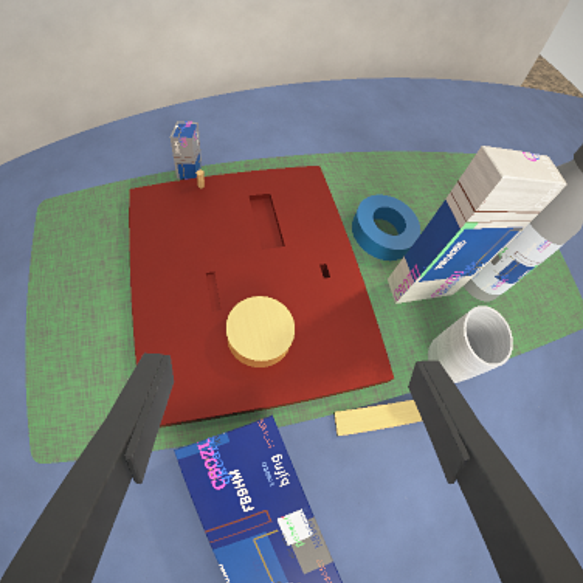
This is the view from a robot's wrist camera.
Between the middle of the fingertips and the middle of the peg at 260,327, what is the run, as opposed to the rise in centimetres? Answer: 6.0
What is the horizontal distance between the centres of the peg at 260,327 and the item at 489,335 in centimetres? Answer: 16.0
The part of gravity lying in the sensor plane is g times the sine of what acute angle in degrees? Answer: 27
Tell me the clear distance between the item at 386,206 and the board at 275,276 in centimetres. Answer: 1.2
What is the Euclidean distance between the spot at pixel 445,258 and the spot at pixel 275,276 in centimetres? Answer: 12.8
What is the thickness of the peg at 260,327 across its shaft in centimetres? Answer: 4.6
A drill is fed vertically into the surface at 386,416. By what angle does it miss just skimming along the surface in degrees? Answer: 90
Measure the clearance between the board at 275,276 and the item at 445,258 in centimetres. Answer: 2.8
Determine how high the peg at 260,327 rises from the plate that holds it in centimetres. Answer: 1.8
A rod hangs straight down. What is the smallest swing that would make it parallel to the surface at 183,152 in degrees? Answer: 0
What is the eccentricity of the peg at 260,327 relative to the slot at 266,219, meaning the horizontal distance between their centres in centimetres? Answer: 10.3
